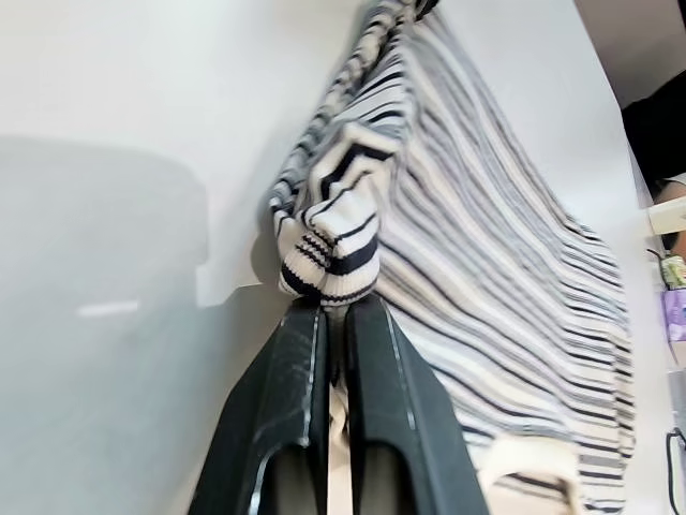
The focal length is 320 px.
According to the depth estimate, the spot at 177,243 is 0.090 m from the camera.
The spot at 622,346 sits 0.308 m from the camera.
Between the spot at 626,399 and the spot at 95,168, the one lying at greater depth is the spot at 626,399.
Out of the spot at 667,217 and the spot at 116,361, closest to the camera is the spot at 116,361.
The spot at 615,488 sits 0.236 m from the camera.
